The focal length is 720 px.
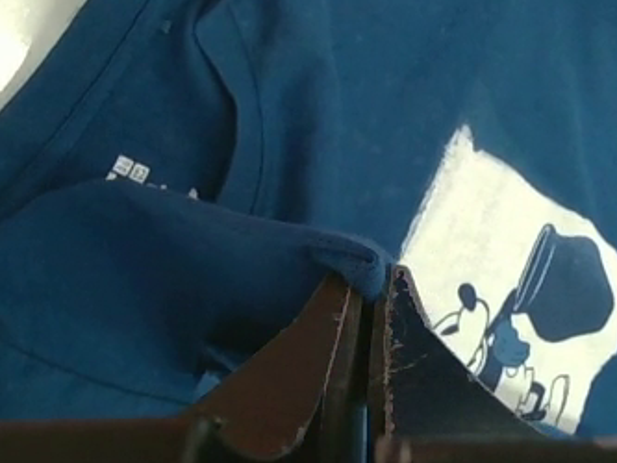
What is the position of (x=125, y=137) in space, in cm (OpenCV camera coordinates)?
(-5.8, -3.0, 23.8)

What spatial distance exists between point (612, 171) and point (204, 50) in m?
0.244

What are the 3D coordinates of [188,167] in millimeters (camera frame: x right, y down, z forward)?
(-40, -22, 249)

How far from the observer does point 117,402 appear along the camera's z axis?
24.9 centimetres

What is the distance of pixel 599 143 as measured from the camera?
14.37 inches

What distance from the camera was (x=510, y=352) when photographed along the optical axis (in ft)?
1.187

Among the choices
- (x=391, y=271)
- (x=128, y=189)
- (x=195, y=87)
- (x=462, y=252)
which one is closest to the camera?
(x=391, y=271)

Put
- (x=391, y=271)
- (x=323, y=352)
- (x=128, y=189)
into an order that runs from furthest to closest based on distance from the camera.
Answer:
1. (x=128, y=189)
2. (x=391, y=271)
3. (x=323, y=352)

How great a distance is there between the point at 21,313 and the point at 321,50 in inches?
5.11

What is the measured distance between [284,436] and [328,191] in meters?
0.201

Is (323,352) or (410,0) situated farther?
(410,0)

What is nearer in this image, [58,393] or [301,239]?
[301,239]

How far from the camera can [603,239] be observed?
384mm

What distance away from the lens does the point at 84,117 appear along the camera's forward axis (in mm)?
231

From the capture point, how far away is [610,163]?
373mm

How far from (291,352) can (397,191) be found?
0.203 metres

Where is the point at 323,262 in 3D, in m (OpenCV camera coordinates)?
(0.003, 0.005, 0.135)

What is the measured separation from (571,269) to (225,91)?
0.222m

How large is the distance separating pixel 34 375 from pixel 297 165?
0.106m

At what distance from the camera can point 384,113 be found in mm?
286

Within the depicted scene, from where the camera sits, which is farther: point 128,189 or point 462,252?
point 462,252

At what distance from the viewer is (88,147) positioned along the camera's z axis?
233 millimetres

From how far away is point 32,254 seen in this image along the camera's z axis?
22.6cm
